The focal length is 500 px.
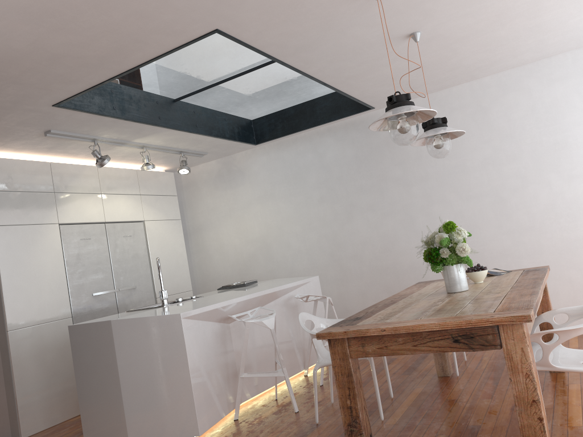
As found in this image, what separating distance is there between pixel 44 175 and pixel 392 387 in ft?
12.3

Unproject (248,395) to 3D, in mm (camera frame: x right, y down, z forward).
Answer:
(-344, 1417, 4046)

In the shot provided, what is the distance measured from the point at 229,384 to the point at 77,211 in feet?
8.28

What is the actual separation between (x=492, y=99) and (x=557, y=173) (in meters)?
0.93

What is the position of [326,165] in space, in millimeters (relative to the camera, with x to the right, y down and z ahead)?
(398, -598, 5736)

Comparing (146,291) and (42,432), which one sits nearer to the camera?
(42,432)

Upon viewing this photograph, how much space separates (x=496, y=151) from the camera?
4863mm

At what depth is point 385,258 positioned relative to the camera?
542cm

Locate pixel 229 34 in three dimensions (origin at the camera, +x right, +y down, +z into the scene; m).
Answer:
(-0.37, -1.11, 3.05)

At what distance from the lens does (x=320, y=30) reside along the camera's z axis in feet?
10.6

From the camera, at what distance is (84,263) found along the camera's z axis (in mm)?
5100

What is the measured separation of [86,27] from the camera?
2680 mm

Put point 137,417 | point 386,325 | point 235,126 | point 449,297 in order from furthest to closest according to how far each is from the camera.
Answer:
point 235,126 > point 137,417 > point 449,297 > point 386,325

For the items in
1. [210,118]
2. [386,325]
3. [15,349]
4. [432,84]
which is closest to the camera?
[386,325]

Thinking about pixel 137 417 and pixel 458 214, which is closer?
pixel 137 417

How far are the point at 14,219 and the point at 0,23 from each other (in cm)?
249

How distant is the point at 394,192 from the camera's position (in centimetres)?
536

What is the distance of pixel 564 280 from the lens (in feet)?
15.1

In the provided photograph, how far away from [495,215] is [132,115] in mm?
3484

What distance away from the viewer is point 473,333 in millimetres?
2145

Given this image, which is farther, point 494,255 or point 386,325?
point 494,255

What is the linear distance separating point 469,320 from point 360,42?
2195 mm

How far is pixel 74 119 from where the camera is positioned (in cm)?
406
